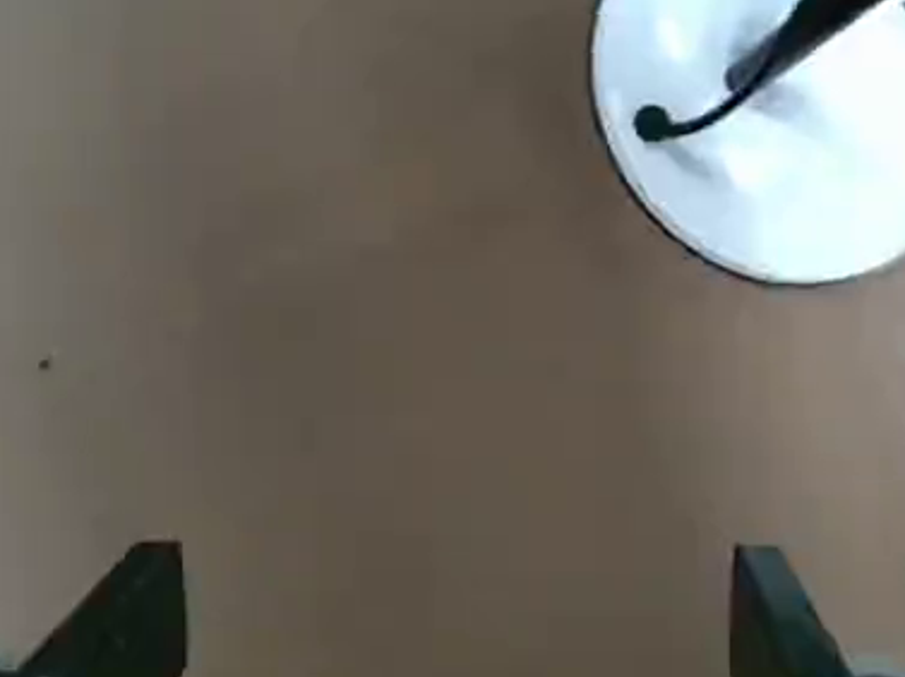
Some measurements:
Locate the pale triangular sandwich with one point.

Pale triangular sandwich not found

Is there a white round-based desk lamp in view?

Yes

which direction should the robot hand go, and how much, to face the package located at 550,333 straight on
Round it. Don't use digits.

Can't see any package

